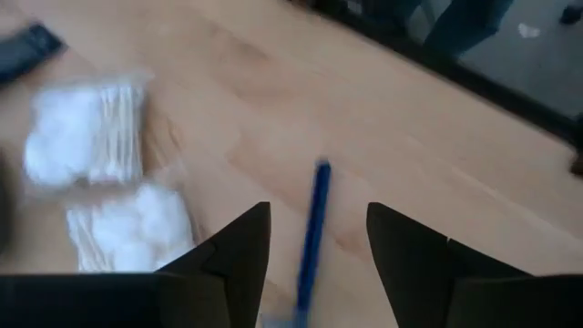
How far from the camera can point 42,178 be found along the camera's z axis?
205mm

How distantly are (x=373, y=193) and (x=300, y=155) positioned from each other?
5.8 cm

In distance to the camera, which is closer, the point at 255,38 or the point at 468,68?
the point at 468,68

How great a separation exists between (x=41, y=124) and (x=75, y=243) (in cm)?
9.3

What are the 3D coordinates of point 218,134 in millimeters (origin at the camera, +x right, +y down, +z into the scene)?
(-58, -25, 225)

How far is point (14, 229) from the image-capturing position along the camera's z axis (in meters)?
0.213

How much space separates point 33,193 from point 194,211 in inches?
5.09

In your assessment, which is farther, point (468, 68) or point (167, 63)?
point (167, 63)

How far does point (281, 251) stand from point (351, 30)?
187mm

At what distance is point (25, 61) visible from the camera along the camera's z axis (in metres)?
0.253

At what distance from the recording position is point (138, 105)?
0.224m

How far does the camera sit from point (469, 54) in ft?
0.760

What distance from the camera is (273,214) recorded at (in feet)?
0.666

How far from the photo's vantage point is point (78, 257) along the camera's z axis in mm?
194

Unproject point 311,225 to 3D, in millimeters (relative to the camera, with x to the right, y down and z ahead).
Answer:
(12, 39, 194)

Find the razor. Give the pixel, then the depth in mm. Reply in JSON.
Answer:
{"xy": [311, 231], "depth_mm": 193}

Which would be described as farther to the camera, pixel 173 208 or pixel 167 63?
pixel 167 63

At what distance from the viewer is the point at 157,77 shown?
24.6 centimetres
